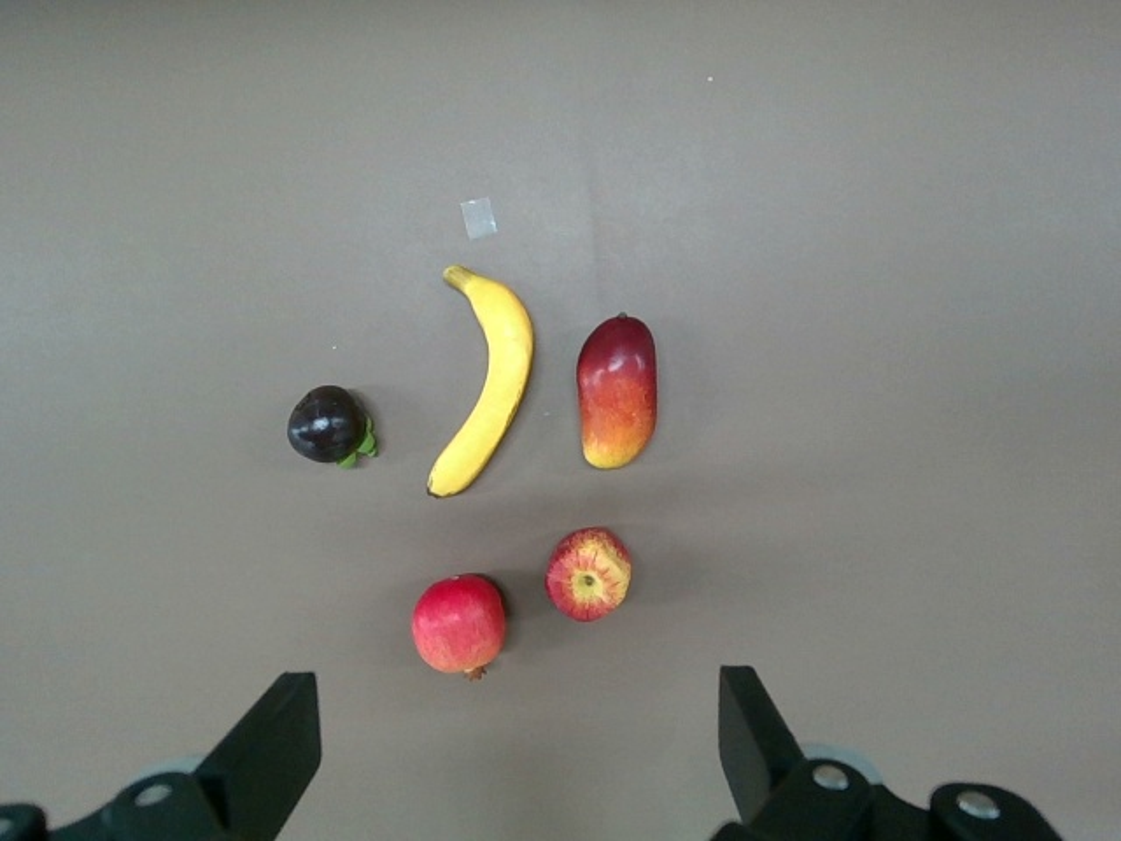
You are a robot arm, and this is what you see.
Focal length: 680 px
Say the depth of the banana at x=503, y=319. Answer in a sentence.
The banana at x=503, y=319 sits about 53.5 centimeters away.

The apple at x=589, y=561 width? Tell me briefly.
Close to 6.5 centimeters.

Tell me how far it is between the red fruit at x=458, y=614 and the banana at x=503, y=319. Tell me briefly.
Close to 23.6 centimeters.

